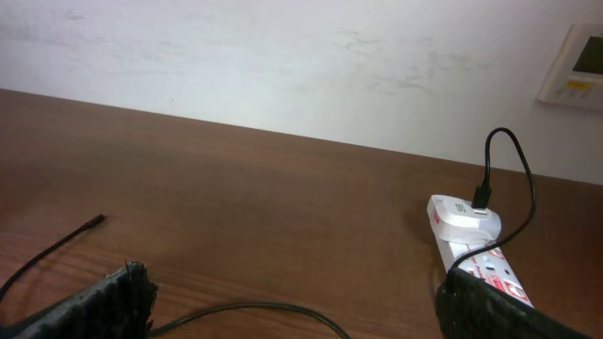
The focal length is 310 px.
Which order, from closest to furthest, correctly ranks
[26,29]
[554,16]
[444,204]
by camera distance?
[444,204] < [554,16] < [26,29]

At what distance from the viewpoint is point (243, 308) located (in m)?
0.277

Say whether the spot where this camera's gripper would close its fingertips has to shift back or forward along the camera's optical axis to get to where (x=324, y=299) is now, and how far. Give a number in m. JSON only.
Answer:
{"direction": "forward", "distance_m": 0.200}

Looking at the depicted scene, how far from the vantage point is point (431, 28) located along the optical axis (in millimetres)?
511

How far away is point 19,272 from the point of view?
27.9 centimetres

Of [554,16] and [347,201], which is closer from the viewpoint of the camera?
[347,201]

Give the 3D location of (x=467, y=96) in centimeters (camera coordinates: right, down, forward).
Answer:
(30.8, -13.1, 55.3)

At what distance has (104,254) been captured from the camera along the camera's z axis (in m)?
0.312

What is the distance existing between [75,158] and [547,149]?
0.828 metres

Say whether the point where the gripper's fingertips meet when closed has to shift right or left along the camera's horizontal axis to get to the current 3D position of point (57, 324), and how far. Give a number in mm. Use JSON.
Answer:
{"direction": "left", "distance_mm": 47}

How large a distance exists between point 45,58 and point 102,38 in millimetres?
153

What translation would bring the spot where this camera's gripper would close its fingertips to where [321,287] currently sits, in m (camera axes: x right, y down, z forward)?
(0.023, 0.085, 0.212)

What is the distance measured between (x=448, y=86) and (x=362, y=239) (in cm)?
35.1

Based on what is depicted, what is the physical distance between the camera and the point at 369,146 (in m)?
0.628

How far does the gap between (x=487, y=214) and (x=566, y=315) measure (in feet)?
0.396

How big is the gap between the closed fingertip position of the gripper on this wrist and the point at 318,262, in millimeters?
253

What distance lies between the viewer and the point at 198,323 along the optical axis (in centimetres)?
26.0

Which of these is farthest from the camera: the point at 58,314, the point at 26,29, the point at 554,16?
the point at 26,29

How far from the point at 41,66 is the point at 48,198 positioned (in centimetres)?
44.5

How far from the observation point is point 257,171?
0.492m

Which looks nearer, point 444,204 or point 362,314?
point 362,314

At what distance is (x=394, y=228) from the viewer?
0.406 meters

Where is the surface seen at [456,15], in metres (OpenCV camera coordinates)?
(0.258, -0.251, 0.497)

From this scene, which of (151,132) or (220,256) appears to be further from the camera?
(151,132)

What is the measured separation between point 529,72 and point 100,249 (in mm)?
683

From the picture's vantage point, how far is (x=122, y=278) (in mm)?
80

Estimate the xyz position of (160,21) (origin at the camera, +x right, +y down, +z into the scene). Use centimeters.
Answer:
(-26.0, -27.8, 57.2)
